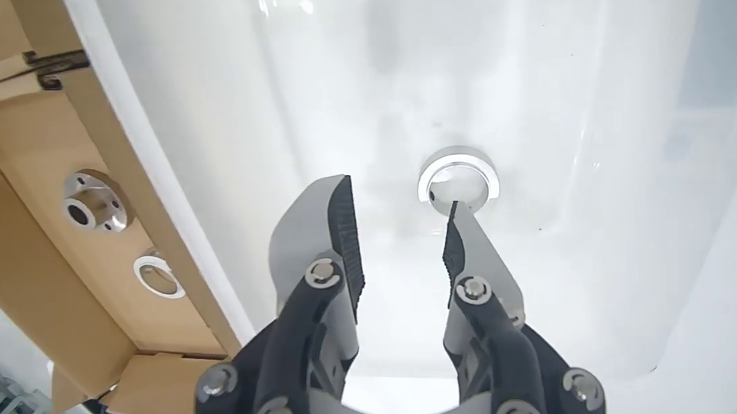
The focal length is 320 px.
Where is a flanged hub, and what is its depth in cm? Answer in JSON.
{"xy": [95, 201], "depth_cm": 23.4}
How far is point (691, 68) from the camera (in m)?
0.156
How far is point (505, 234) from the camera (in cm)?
22.5
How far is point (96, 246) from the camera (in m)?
0.281
